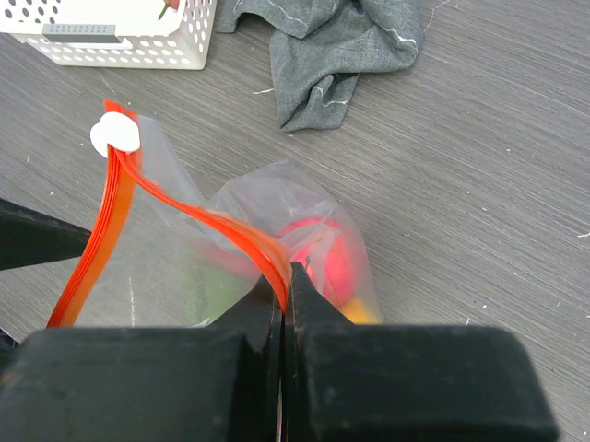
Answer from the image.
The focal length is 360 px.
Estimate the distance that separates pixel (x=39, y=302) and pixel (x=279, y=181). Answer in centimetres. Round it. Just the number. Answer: 29
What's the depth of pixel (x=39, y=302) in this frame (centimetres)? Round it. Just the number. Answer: 39
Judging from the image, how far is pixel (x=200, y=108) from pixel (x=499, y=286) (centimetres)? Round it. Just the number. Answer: 35
